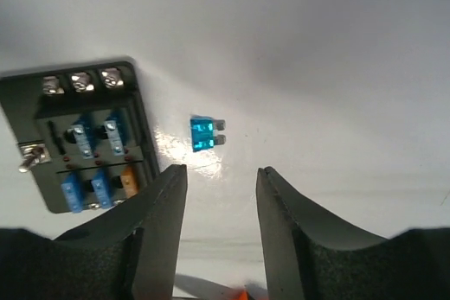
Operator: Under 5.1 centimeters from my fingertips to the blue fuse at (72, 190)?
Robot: No
